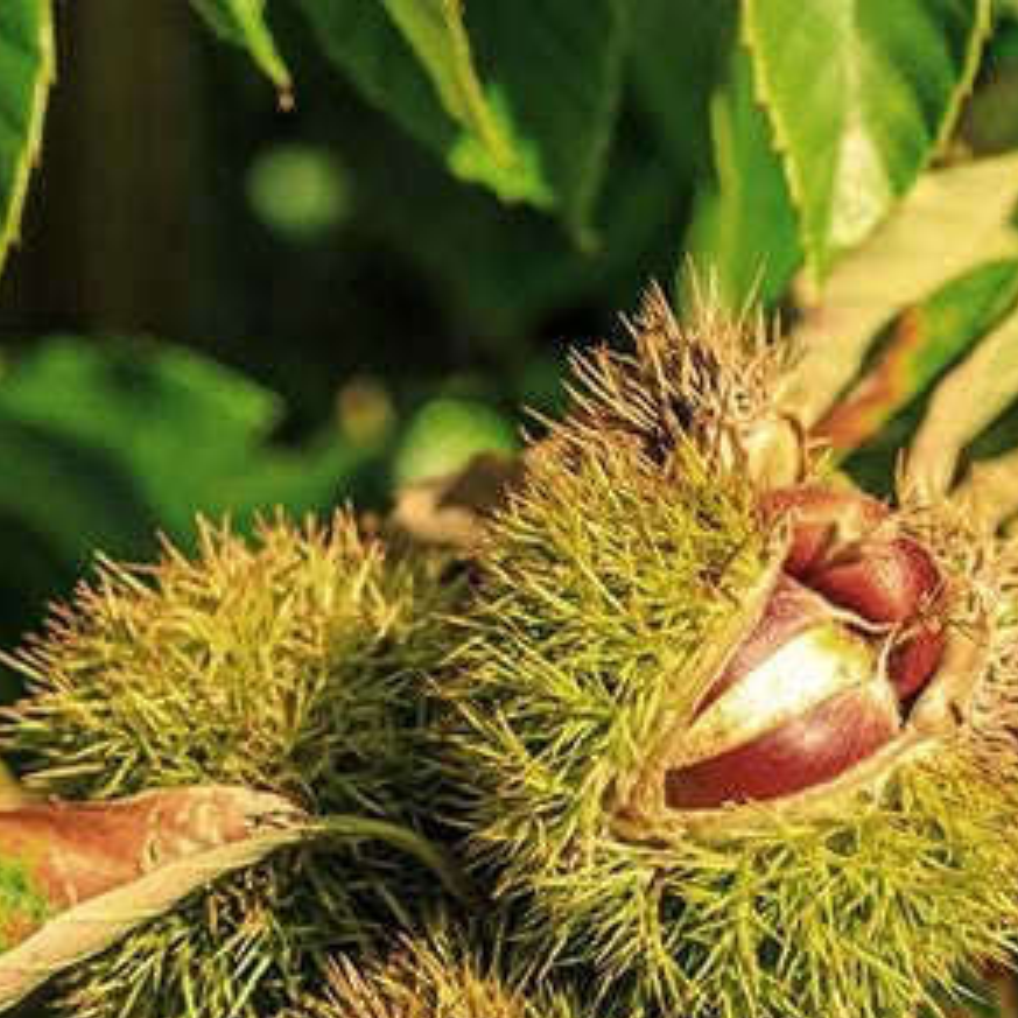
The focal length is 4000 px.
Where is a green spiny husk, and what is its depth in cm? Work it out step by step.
Pixel: (641, 662)
Endpoints: (536, 446), (956, 984)
Span in the image = √((956 - 536)² + (984 - 446)²) = 683 px
Physical span ≈ 7.4 cm
Depth = focal length × physical span / span in the image = 4000 × 7.4 / 683 = 43.3 cm
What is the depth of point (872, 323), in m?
0.539
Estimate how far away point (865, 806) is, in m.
0.432
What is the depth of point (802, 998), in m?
0.434
